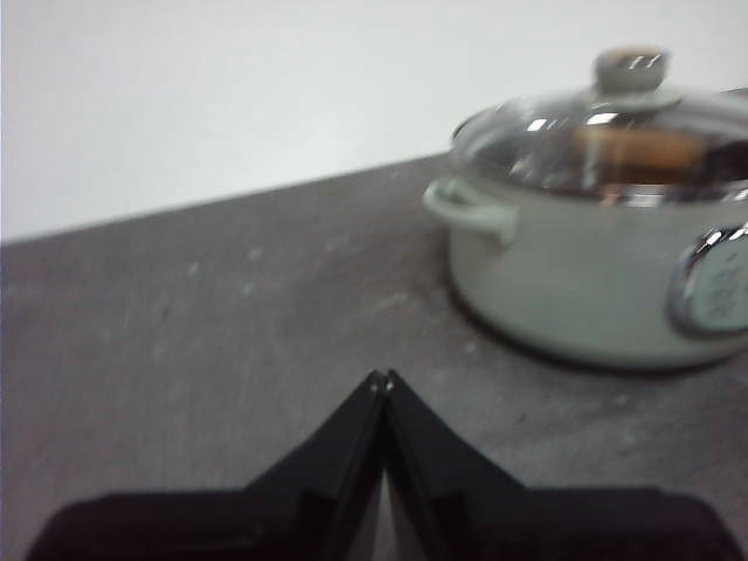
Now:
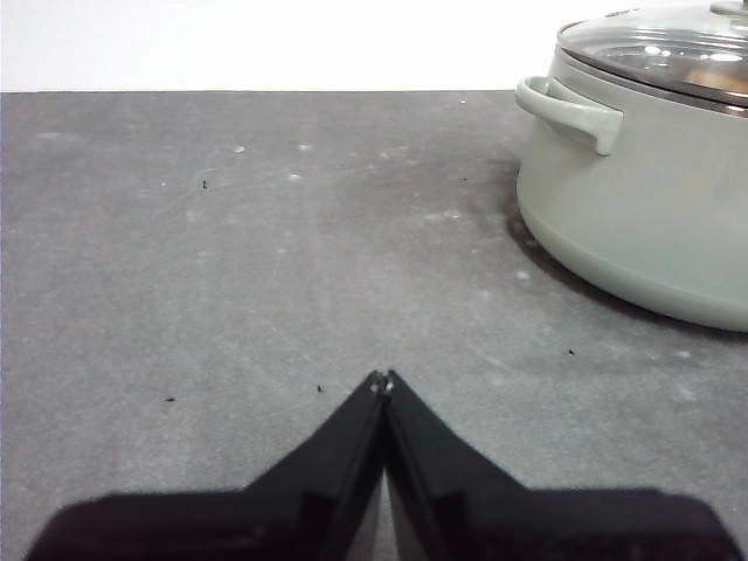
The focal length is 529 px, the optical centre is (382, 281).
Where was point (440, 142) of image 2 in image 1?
[378, 223]
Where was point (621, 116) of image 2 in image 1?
[516, 209]
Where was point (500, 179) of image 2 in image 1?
[438, 252]
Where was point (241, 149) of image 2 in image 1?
[195, 268]
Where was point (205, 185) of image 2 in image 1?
[166, 314]
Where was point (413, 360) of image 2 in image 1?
hidden
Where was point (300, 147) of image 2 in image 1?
[251, 255]
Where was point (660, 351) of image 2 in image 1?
[600, 400]
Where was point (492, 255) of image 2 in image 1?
[441, 333]
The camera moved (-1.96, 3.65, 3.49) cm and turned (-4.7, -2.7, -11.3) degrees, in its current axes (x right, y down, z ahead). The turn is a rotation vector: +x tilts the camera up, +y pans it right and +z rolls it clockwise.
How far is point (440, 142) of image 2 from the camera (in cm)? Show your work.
Same point in image 1: (378, 223)
Lens distortion: small
With the camera's turn undone = (378, 223) rotated by (4.7, 2.7, 11.3) degrees = (419, 182)
Parallax in y = 182 - 142 = 40 px
Pixels from centre = 182 - 281 = -99 px
Depth = (focal length × move down - pixels from centre × move ahead) / parallax = (529 × 3.65 - (-99) × 3.49) / 40 = (1930.85 - (-345.51)) / 40 = 2276.36 / 40 = 56.9 cm
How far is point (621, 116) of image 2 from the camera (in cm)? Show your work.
Same point in image 1: (516, 209)
Lens distortion: small
With the camera's turn undone = (516, 209) rotated by (4.7, 2.7, 11.3) degrees = (561, 194)
Parallax in y = 194 - 116 = 78 px
Pixels from centre = 194 - 281 = -87 px
Depth = (focal length × move down - pixels from centre × move ahead) / parallax = (529 × 3.65 - (-87) × 3.49) / 78 = (1930.85 - (-303.63)) / 78 = 2234.48 / 78 = 28.6 cm
